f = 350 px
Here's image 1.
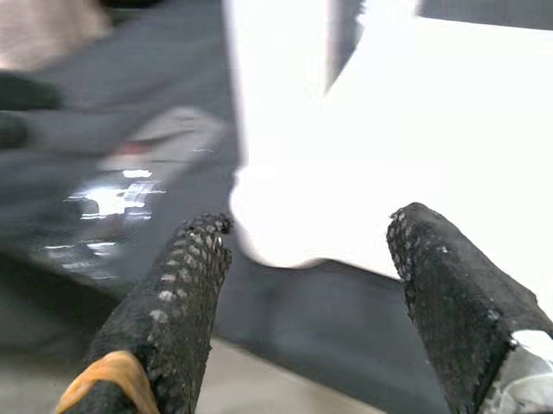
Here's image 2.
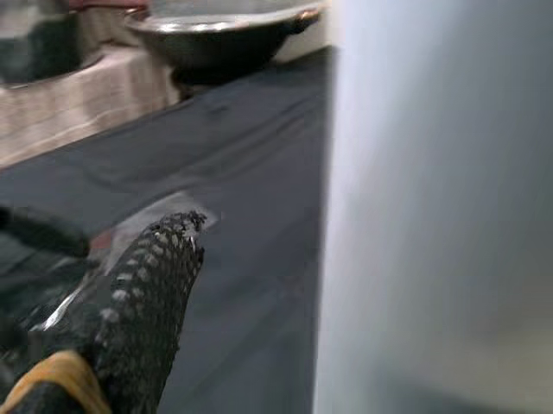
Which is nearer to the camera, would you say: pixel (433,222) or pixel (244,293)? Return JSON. {"estimate": "pixel (433,222)"}
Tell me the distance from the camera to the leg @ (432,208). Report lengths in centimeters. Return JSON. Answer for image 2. {"estimate_cm": 5.1}
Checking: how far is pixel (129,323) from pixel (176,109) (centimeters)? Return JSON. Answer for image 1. {"estimate_cm": 34.2}
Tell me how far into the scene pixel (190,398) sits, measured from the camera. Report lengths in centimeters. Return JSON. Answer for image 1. {"estimate_cm": 6.6}
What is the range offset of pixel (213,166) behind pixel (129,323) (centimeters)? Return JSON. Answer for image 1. {"estimate_cm": 24.8}
